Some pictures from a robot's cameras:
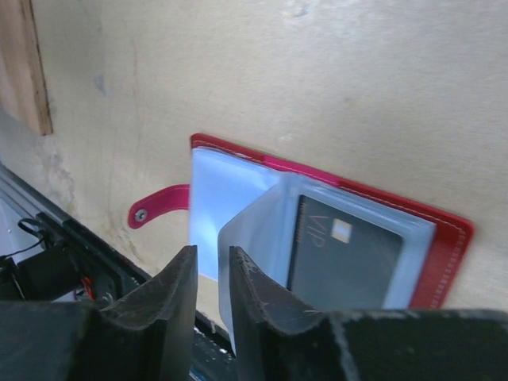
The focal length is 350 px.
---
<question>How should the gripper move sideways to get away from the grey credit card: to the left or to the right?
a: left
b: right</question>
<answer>a</answer>
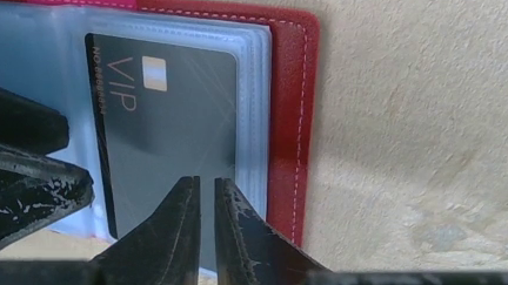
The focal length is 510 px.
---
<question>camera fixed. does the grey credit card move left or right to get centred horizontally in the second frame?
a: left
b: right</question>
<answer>b</answer>
